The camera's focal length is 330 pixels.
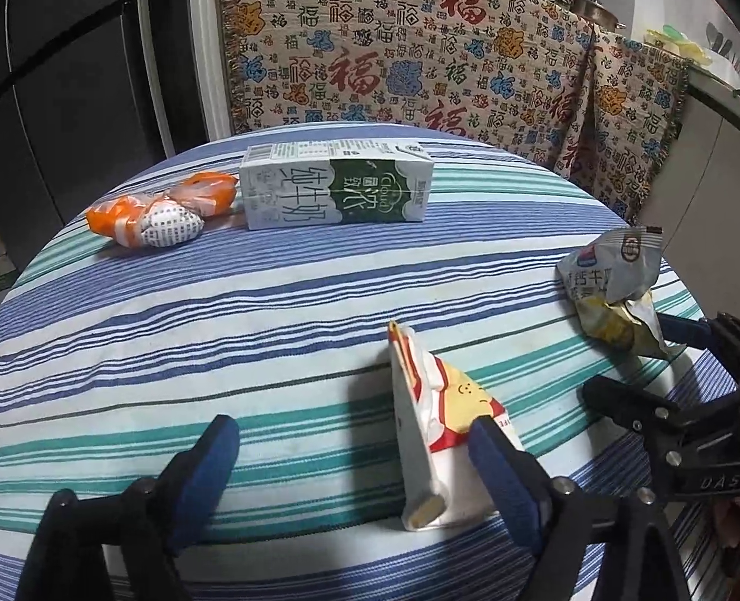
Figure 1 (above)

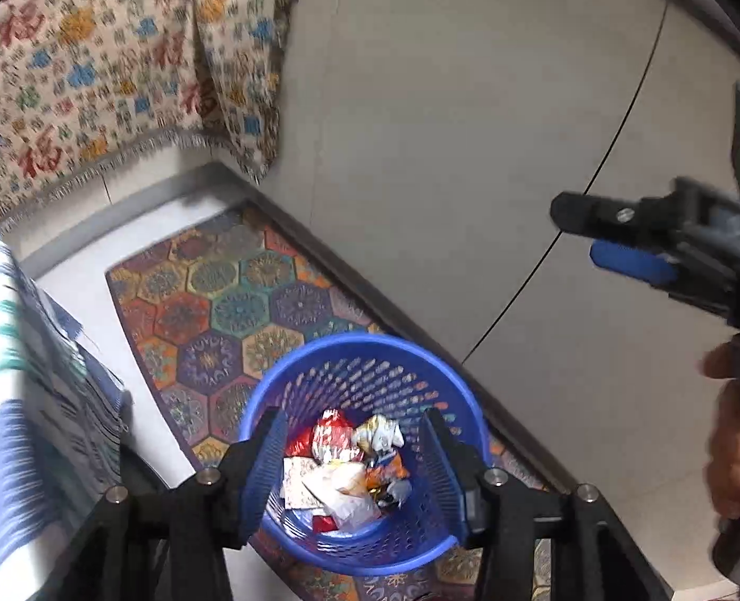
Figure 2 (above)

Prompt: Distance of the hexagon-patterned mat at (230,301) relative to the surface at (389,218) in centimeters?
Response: Just about 38.7 centimeters.

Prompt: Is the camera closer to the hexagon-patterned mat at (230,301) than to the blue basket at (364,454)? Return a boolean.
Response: false

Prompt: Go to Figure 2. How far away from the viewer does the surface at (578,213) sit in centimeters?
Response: Approximately 10.6 centimeters.

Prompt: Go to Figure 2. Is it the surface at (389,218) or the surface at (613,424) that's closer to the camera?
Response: the surface at (613,424)

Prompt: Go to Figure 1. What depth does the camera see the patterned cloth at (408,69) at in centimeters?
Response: It's roughly 63.5 centimeters from the lens.

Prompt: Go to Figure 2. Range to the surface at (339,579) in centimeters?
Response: 35.6 centimeters from the camera.

